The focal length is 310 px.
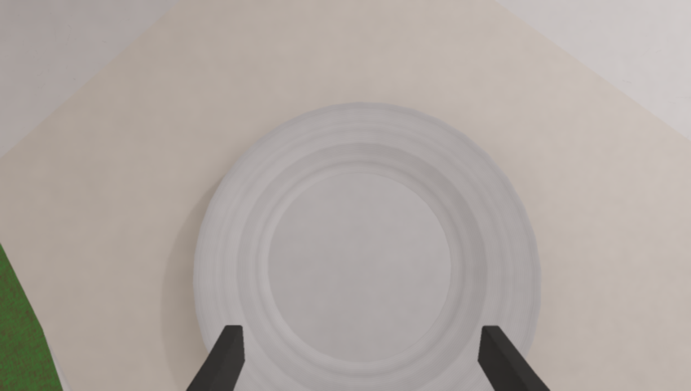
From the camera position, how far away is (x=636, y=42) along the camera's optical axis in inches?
8.77

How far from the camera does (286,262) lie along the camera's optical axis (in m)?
0.225

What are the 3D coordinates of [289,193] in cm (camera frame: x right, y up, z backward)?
(-4.2, 0.2, -23.3)

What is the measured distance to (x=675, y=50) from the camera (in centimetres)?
21.8

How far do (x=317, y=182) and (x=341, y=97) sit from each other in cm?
7.3

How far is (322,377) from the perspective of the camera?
202mm

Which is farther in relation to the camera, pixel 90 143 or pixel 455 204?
pixel 90 143

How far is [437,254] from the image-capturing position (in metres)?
0.210

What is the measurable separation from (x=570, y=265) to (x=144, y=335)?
1.010 ft

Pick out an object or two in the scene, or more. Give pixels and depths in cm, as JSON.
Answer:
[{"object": "plate", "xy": [366, 255], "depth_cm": 21.7}]

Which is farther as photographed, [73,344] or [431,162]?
[73,344]

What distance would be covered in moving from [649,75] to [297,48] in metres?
0.263

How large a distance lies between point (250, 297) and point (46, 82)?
30.7cm

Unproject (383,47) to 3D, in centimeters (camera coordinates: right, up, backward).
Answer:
(3.1, 12.1, -25.2)

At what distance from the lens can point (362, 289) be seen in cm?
21.3

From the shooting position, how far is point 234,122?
0.854 feet

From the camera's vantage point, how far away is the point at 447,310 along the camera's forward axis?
0.659ft

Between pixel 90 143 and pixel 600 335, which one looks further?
pixel 90 143
